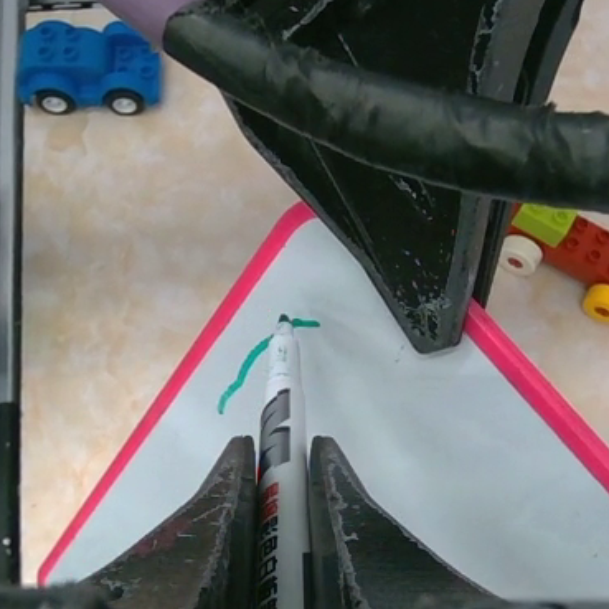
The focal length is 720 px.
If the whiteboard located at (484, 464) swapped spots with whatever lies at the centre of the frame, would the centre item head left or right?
right
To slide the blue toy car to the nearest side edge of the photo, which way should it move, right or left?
left
